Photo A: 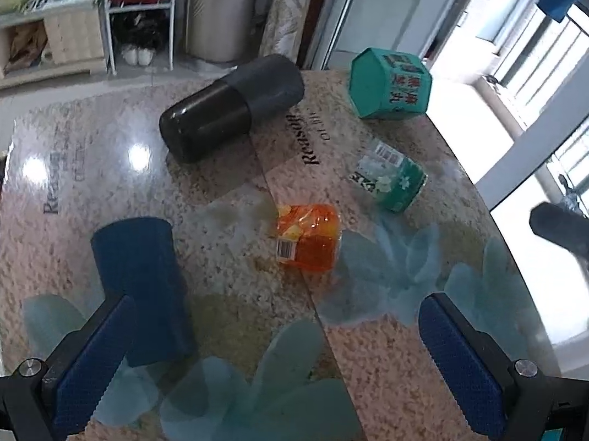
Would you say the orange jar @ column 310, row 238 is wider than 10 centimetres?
No.
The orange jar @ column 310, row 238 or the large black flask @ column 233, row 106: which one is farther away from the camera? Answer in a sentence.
I'd go with the large black flask.
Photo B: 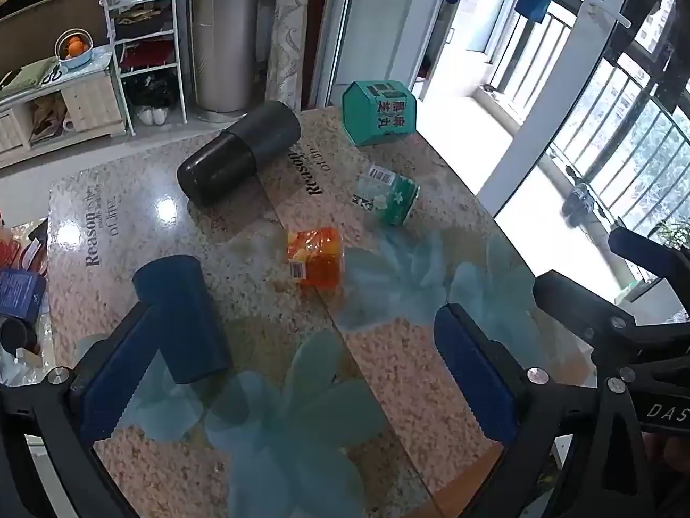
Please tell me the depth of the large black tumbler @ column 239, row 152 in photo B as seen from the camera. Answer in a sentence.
It's 40 centimetres away.
